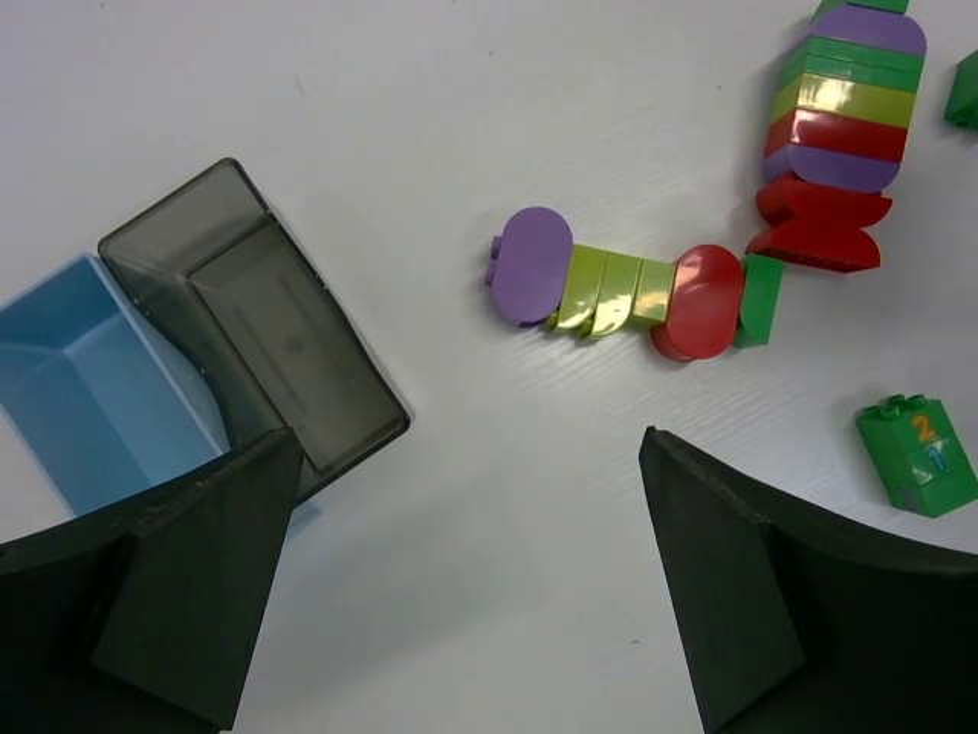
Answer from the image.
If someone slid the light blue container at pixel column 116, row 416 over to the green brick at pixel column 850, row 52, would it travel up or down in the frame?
up
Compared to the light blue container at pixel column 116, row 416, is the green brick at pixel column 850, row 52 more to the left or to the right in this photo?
right
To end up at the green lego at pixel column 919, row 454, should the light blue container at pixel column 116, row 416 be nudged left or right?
right
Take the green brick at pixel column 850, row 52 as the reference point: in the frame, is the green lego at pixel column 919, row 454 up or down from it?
down
